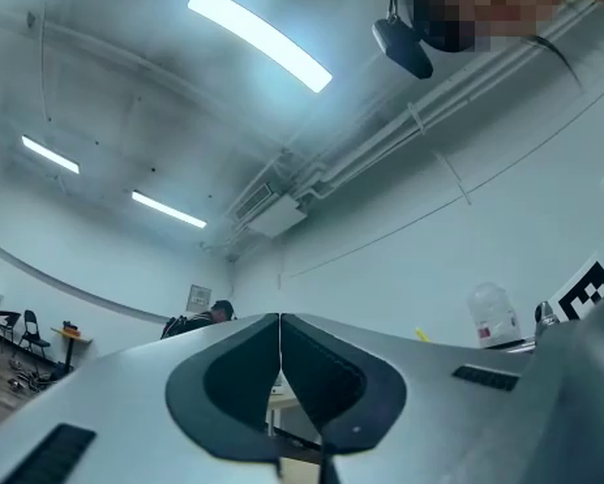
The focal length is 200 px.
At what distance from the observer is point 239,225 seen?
348.5 centimetres

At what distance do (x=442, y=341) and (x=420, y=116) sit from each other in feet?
6.50

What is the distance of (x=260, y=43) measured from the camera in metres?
0.97

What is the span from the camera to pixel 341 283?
2364mm

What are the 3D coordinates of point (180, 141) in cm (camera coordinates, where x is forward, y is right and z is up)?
(226.0, -172.2, 140.2)

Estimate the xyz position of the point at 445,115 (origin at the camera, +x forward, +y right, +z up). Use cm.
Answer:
(139.4, 137.0, 112.6)

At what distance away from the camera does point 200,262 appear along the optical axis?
4.27 meters

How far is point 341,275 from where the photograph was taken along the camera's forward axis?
2.40 meters

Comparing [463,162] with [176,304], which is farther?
[176,304]

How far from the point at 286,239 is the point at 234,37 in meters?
3.04

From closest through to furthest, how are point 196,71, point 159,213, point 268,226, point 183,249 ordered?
point 196,71
point 268,226
point 159,213
point 183,249

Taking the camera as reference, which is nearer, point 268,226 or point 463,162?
point 463,162

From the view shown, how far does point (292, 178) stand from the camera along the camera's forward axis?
265.7 centimetres

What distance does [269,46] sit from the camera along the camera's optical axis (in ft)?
3.25

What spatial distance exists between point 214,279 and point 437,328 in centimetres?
437.1

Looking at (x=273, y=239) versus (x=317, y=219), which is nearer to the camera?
(x=317, y=219)

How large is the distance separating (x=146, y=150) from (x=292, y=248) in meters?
2.86

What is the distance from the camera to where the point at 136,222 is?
3.39 m

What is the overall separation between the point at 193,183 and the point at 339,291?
2.85m

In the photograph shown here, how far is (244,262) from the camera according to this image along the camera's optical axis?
451.9 cm

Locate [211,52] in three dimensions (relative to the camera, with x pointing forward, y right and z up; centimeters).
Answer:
(140.0, -94.2, 200.9)

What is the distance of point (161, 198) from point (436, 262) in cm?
433.4

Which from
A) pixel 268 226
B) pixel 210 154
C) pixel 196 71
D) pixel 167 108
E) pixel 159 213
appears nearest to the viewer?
pixel 196 71
